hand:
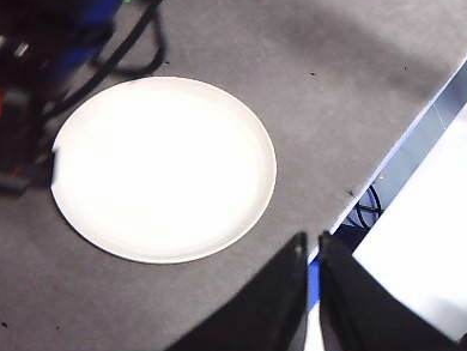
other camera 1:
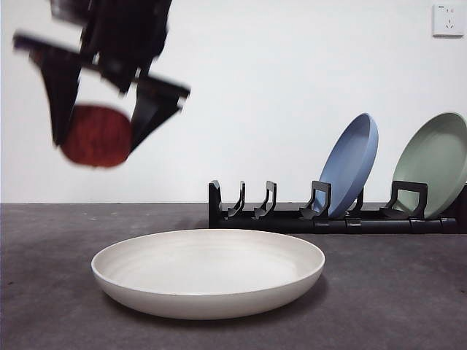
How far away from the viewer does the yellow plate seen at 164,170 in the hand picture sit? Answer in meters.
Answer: Looks like 0.512 m.
